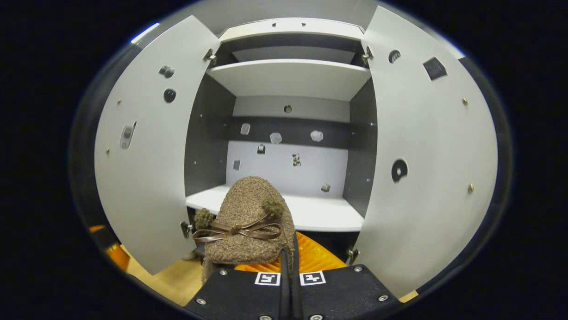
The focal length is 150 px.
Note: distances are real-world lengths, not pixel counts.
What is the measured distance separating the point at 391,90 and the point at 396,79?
0.111ft

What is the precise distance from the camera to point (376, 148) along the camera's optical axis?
0.313m

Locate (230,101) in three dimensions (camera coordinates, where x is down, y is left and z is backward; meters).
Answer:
(-0.289, 0.236, -0.575)

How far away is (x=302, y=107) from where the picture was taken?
1.858ft

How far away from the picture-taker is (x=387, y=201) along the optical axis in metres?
0.222

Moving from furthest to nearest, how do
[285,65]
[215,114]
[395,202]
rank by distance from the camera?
1. [215,114]
2. [285,65]
3. [395,202]

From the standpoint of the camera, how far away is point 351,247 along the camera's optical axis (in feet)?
1.053

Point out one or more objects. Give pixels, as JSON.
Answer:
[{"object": "fuzzy brown shoe", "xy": [247, 214]}]

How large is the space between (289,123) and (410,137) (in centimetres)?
46.5

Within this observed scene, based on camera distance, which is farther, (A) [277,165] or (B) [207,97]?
(A) [277,165]

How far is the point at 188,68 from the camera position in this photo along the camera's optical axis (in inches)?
10.78

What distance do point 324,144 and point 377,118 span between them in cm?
29.1

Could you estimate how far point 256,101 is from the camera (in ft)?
1.921

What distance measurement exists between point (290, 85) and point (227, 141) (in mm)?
370

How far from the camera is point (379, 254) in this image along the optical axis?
18.5cm

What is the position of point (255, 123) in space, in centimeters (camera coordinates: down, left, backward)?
(-17.2, 12.0, -59.4)

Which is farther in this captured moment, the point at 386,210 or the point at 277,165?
the point at 277,165

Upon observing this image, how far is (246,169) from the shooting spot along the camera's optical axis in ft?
2.018
